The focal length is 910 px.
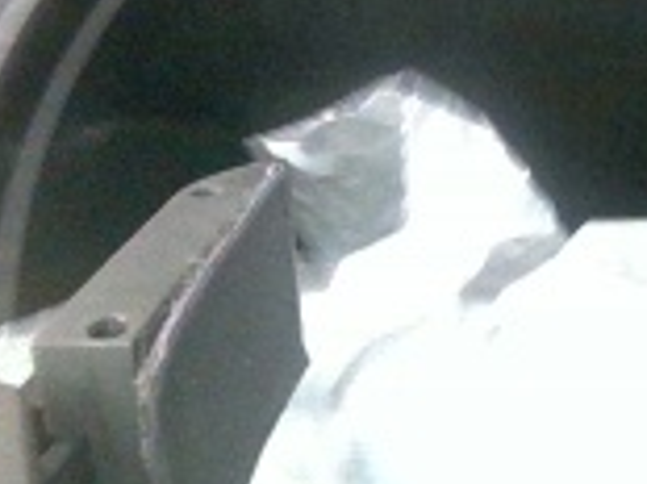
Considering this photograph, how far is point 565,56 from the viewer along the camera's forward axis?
0.247 m

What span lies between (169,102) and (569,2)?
0.110 meters

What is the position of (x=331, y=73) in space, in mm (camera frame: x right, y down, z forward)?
(3, -43, 233)

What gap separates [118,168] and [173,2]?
1.41 inches

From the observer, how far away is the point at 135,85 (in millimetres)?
189

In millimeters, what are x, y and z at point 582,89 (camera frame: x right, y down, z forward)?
(75, -44, 253)

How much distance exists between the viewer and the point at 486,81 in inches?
9.89

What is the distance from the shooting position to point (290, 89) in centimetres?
22.8

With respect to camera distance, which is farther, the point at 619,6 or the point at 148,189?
the point at 619,6

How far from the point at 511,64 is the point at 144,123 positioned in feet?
0.350

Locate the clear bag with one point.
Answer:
(628, 456)

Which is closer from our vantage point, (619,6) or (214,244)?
(214,244)

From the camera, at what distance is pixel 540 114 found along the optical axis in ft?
0.849

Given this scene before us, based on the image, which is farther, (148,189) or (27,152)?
(148,189)

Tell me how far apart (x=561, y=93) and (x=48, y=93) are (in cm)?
14.5

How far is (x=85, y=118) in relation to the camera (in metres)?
0.177

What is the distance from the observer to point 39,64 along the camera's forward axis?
0.549ft

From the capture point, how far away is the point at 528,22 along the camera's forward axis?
240mm
